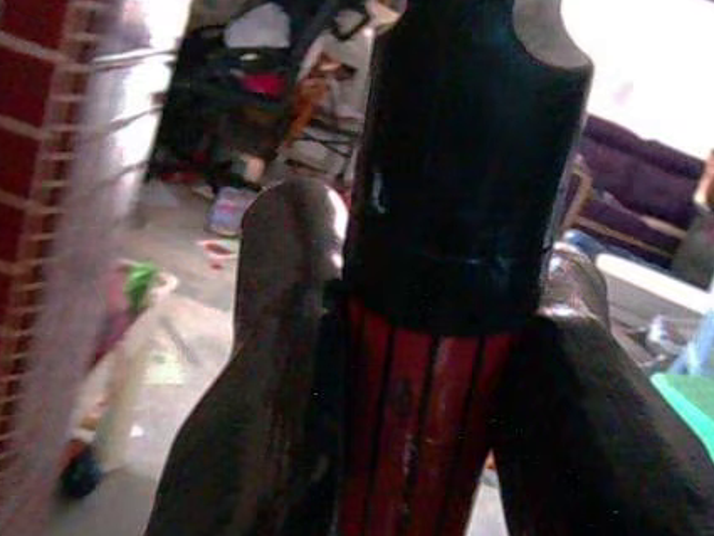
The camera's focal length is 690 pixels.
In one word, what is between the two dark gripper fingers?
Handle

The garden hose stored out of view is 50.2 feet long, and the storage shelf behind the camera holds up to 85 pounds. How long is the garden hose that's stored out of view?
The garden hose is 50.2 feet long.

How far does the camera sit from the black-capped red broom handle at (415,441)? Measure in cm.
8.1

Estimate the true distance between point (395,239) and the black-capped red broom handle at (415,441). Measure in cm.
2.5

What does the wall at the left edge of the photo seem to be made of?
It seems to be made of red brick with pale mortar.

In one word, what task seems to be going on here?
Grasping

